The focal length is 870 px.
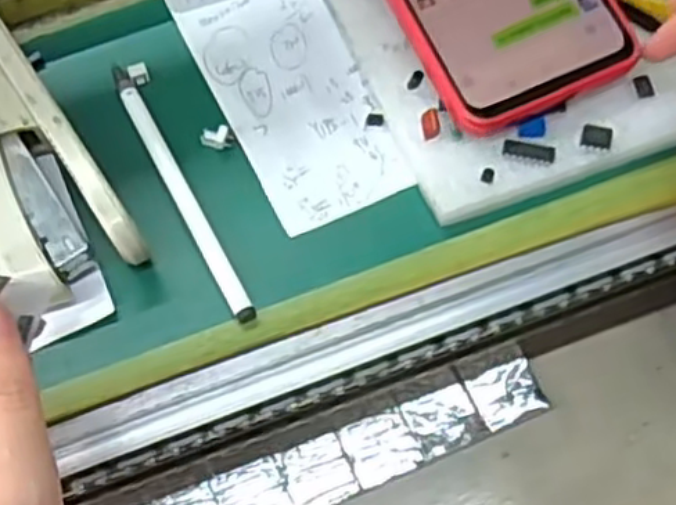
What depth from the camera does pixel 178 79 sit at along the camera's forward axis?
0.369 m

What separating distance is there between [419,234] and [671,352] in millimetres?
183

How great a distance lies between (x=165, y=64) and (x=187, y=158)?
48mm

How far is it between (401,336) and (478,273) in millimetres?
38

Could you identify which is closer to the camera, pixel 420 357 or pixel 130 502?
pixel 420 357

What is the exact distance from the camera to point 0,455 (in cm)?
22.1

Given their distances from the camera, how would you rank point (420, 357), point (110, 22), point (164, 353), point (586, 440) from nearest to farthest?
point (164, 353) < point (420, 357) < point (110, 22) < point (586, 440)

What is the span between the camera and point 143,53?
1.226ft

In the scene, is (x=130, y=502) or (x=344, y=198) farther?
(x=130, y=502)

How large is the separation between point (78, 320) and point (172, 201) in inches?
2.36

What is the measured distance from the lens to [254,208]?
0.348 meters

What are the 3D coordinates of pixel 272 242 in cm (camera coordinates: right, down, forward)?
(-2.7, -0.3, 34.1)

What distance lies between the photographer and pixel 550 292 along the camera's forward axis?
35.1 centimetres

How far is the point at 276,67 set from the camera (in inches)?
14.81

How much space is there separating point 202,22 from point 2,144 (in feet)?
0.354

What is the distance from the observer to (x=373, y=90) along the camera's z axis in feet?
1.212

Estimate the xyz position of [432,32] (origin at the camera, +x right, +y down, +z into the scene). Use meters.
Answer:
(0.035, -0.085, 0.350)

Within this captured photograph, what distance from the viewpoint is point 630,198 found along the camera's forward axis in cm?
34.8

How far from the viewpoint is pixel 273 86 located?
0.372 metres

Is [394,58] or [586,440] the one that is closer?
[394,58]

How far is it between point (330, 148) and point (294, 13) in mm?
70

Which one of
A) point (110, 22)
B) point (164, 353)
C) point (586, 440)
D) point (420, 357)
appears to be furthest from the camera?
point (586, 440)

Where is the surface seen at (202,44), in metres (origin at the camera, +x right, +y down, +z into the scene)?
(-0.059, -0.089, 0.378)
